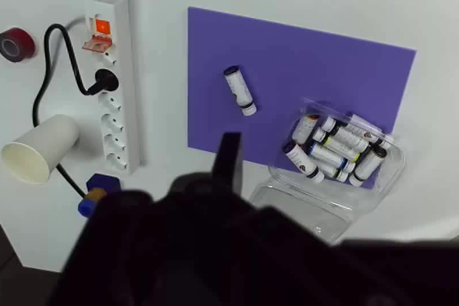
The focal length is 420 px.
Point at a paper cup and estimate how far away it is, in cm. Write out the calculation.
Position in the image: (36, 151)
Edges: (31, 129), (54, 167)
Size in pixels = √((54 − 31)² + (167 − 129)²) = 44 px
Actual size ≈ 7.9 cm
Depth = focal length × actual size ÷ size in pixels = 420 × 7.9 ÷ 44 = 75.4 cm
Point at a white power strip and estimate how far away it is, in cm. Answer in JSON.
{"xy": [107, 11], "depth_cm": 60.0}
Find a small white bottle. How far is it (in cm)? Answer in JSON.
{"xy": [297, 156], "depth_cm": 65.6}
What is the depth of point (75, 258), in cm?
8.7
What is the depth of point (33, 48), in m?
0.707
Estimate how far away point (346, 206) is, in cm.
74.6
